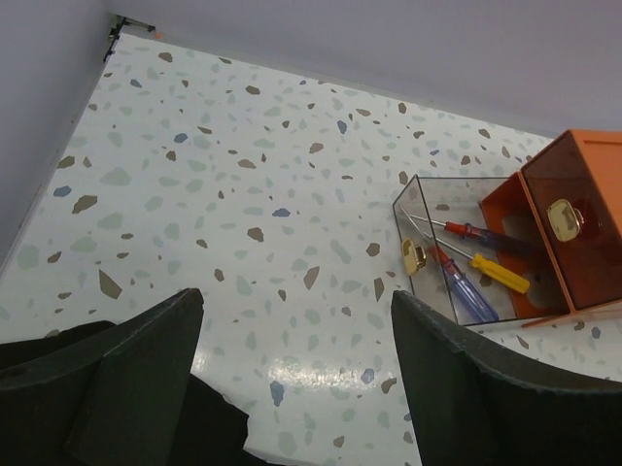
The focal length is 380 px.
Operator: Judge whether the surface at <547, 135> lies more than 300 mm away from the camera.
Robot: Yes
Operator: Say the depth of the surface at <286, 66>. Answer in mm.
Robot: Its depth is about 517 mm.
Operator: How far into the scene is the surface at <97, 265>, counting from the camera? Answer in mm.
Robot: Looks like 353 mm.
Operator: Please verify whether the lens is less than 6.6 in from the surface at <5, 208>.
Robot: No
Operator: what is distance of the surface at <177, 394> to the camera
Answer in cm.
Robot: About 12.0 cm from the camera.
